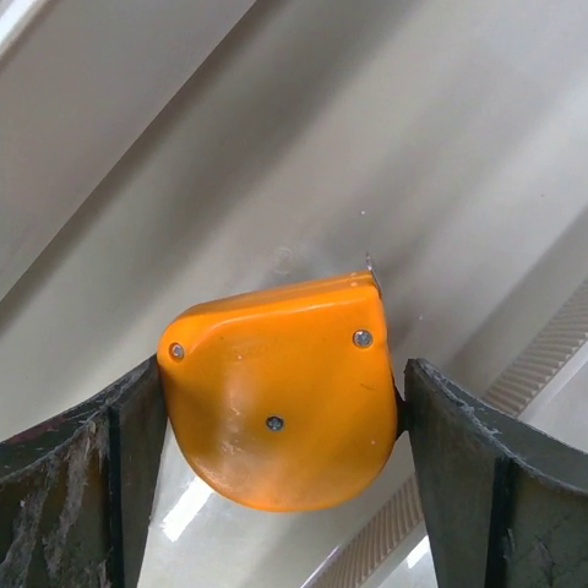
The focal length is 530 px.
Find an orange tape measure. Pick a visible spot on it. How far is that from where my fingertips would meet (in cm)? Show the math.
Where the fingertips would meet: at (288, 370), depth ≈ 14.9 cm
Orange tape measure: at (284, 391), depth ≈ 12.7 cm
Ahead = object depth − fingertip depth = 12.7 − 14.9 = -2.2 cm
Right of the fingertips ≈ 0.0 cm
Down from the fingertips ≈ 0.2 cm
Distance = √(ahead² + right² + down²) = √((-2.2)² + 0.0² + 0.2²) = 2.2 cm
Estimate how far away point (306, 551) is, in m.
0.169
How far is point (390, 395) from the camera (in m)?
0.127
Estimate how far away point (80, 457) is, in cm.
8.5
